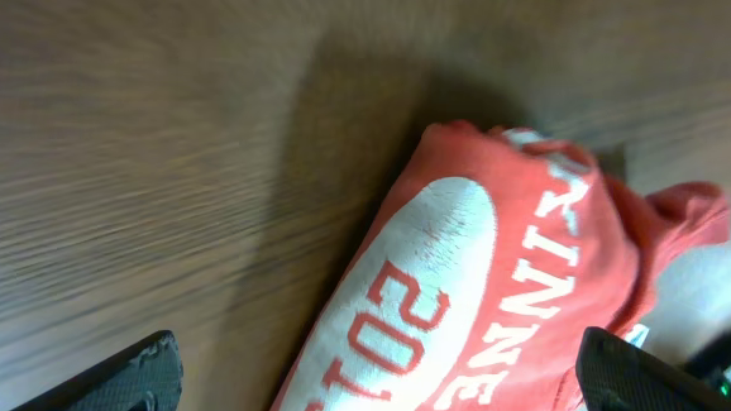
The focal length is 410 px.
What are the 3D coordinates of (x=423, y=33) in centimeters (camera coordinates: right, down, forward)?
(2.3, -6.9, 16.4)

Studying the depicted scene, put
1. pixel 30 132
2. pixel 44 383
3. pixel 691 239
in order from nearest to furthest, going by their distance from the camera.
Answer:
pixel 30 132
pixel 44 383
pixel 691 239

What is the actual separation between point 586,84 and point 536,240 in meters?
0.102

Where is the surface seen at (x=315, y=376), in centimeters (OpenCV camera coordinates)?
(-2.1, 7.4, 17.7)

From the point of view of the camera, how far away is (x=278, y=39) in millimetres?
141

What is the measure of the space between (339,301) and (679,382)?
128mm

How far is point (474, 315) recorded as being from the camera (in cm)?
17.4

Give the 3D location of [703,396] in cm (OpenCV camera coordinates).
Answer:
(5.2, 2.9, 6.0)

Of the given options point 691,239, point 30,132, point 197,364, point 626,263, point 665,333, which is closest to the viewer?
point 30,132

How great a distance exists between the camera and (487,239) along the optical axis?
16.5 centimetres

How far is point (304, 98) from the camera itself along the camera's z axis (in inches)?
5.98

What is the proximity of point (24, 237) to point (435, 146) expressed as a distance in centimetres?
14.1

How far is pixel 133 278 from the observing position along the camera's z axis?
147 mm

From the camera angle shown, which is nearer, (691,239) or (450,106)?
(450,106)

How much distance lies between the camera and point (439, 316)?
16.8cm

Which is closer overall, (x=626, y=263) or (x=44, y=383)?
(x=44, y=383)

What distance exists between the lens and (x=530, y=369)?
0.705ft

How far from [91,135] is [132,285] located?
53mm

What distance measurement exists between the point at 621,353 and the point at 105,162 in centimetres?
14.8

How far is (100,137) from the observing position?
12.8 cm

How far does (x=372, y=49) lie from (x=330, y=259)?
89mm

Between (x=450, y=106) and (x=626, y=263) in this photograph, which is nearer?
(x=450, y=106)

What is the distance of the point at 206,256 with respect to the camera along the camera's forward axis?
15.6cm
